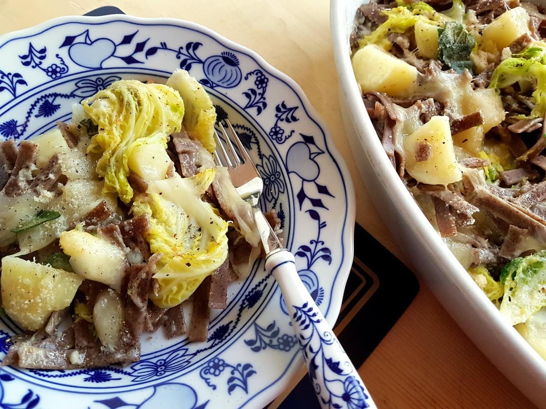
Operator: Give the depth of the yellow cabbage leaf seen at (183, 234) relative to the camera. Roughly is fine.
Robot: 33 cm
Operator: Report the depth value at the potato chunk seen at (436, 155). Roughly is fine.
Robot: 35 cm
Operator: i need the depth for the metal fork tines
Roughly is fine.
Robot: 37 cm
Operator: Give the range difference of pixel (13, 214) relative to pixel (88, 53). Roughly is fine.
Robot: -6 cm
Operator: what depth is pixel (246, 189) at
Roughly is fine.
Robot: 36 cm
